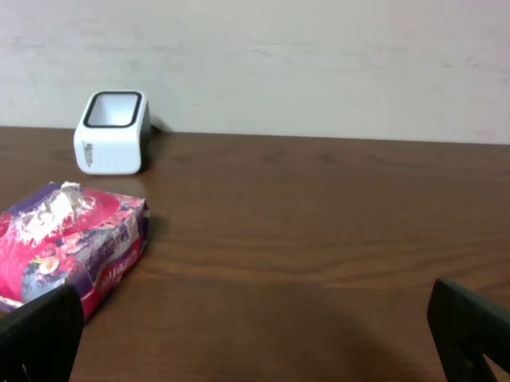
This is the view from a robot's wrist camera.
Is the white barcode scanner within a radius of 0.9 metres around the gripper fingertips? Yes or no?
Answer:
yes
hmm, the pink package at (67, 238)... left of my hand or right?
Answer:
Left, as far as I can tell.
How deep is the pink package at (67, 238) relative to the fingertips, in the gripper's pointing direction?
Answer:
0.161 metres more.
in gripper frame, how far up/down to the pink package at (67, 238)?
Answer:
Shift 0.079 metres down.
